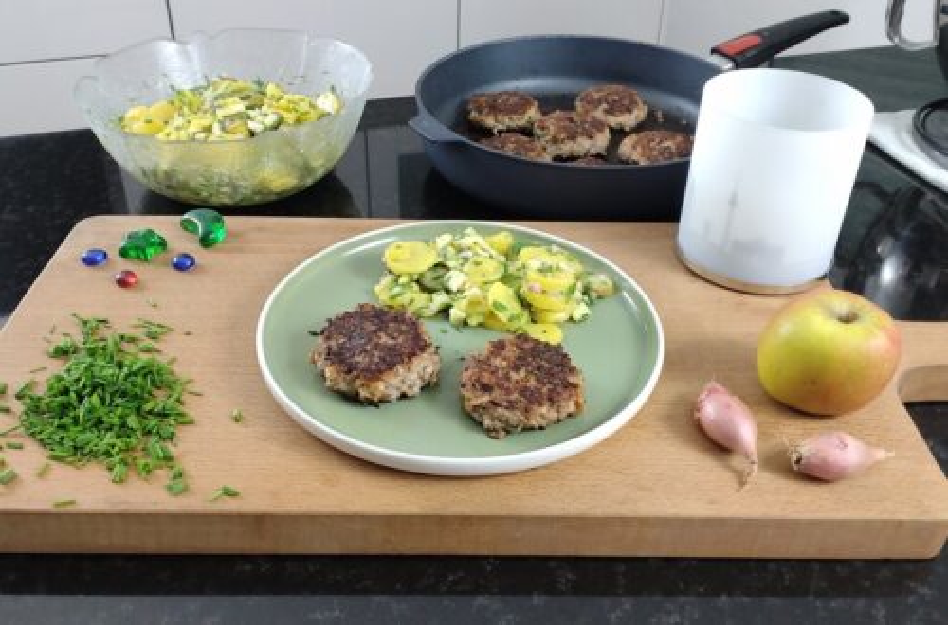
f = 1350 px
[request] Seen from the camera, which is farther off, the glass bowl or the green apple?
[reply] the glass bowl
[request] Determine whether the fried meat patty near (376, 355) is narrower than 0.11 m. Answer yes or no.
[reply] yes
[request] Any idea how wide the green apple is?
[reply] approximately 0.081 m
